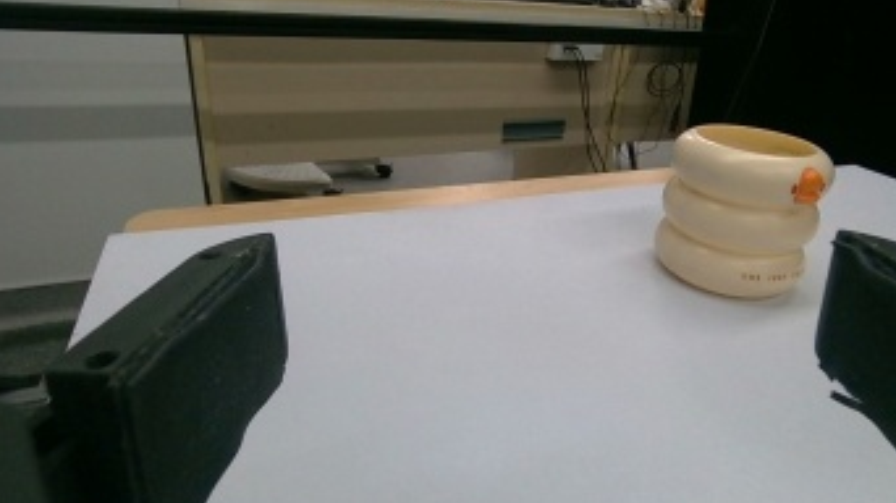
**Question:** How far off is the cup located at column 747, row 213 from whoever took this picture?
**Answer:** 14.1 in.

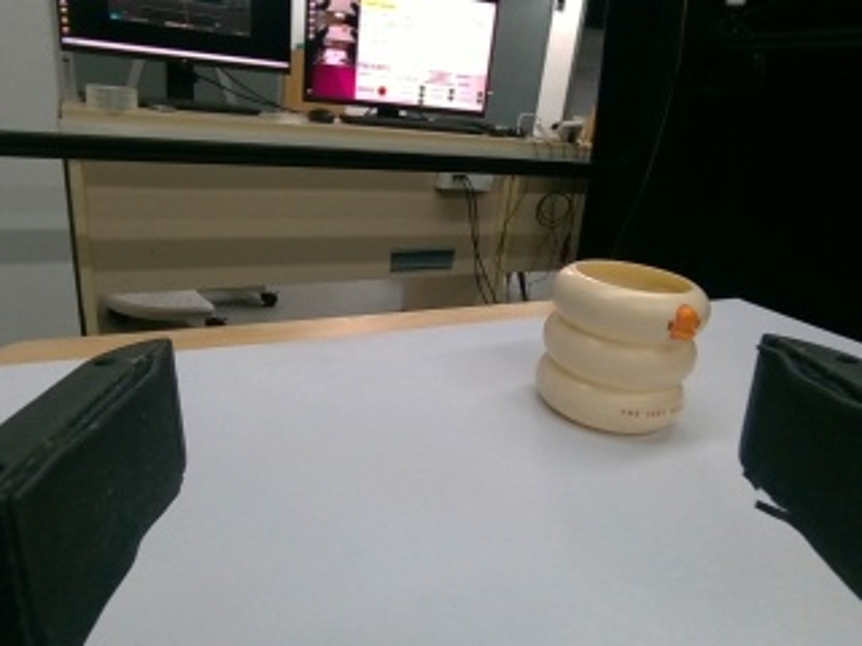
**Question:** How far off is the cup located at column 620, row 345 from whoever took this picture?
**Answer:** 14.7 in.

